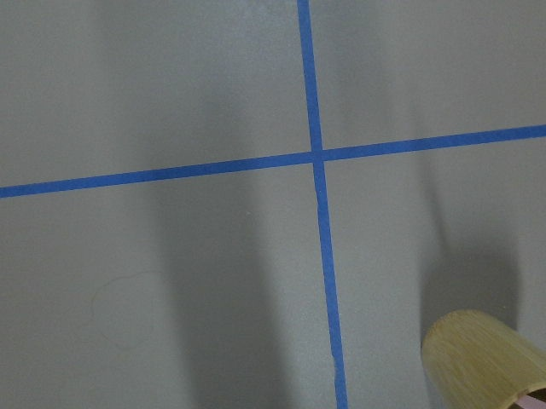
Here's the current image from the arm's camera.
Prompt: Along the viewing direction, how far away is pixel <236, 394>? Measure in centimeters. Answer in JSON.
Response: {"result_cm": 37.1}

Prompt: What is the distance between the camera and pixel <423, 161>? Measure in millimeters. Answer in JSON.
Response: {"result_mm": 343}

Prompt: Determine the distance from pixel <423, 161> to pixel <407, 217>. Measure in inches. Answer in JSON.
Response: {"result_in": 2.0}

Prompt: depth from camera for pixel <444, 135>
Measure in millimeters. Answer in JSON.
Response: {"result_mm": 340}

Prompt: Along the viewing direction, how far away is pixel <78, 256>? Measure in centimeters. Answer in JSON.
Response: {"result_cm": 37.5}

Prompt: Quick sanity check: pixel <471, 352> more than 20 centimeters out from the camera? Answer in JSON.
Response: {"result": true}

